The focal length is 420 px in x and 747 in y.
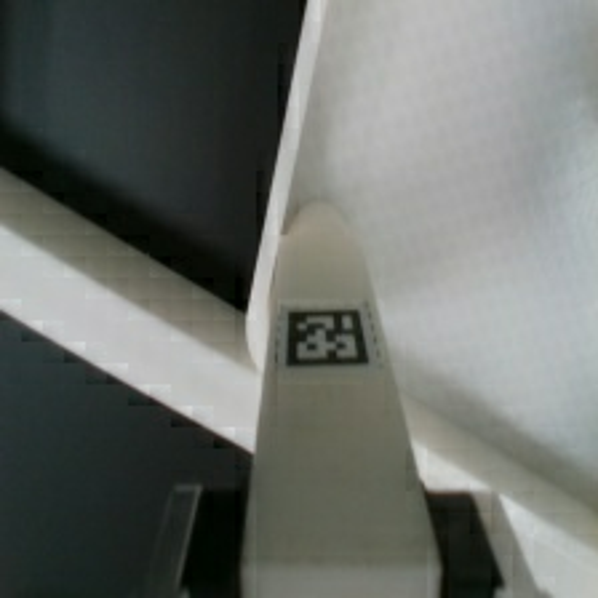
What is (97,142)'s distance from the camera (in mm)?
184

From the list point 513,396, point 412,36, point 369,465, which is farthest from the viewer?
point 513,396

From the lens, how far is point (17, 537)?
0.739ft

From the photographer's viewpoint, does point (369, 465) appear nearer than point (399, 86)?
Yes

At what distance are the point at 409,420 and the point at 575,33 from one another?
11.0 centimetres

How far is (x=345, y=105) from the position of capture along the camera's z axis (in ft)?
0.578

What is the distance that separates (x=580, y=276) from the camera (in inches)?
7.32

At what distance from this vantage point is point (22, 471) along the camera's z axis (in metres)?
0.217

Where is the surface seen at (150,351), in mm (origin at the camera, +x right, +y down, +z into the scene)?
(-61, 13, 169)

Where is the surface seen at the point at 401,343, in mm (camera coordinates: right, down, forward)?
(46, 13, 195)

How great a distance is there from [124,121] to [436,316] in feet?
0.479

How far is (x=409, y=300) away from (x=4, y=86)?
184 millimetres

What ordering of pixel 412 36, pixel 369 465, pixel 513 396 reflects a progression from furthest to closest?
1. pixel 513 396
2. pixel 412 36
3. pixel 369 465

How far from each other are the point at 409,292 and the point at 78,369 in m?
0.158

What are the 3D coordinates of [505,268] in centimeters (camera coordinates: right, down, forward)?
(8.9, -0.6, 18.7)

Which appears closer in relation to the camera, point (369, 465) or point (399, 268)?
point (369, 465)

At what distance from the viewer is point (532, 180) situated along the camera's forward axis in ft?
0.587

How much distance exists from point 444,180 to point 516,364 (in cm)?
6.1

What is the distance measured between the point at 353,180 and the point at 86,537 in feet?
0.570

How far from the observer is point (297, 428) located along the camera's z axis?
78mm

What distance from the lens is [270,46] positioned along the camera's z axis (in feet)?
0.569

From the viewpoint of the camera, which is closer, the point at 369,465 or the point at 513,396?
the point at 369,465

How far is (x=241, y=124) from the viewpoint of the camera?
0.591 ft
